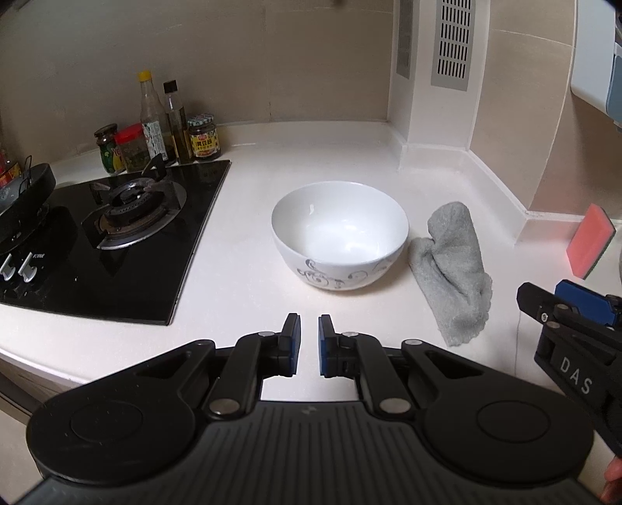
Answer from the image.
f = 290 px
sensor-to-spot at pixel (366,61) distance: 54 centimeters.
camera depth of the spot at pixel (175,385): 6 centimeters.
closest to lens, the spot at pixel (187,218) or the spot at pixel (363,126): The spot at pixel (187,218).
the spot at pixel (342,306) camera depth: 33 centimeters.
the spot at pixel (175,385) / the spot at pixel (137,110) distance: 78 centimeters.
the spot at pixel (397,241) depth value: 32 centimeters.
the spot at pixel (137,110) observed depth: 58 centimeters.
